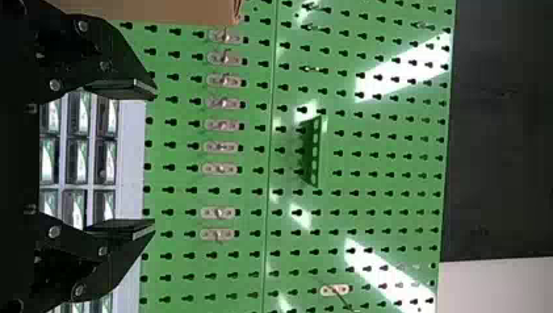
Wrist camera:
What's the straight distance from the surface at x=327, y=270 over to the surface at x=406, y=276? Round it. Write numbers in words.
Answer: Twenty-three centimetres.
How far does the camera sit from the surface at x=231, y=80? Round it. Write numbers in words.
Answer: Sixty-seven centimetres.
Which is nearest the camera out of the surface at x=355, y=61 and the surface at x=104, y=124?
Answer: The surface at x=104, y=124.
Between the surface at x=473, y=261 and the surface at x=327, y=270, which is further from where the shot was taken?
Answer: The surface at x=473, y=261.
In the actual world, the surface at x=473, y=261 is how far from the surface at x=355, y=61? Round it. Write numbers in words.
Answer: Eighty-three centimetres.
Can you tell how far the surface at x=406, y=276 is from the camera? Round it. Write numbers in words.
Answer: Seventy-eight centimetres.
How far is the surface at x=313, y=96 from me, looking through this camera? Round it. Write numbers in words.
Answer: Seventy-one centimetres.
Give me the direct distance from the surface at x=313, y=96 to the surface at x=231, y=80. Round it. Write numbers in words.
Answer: Twenty centimetres.
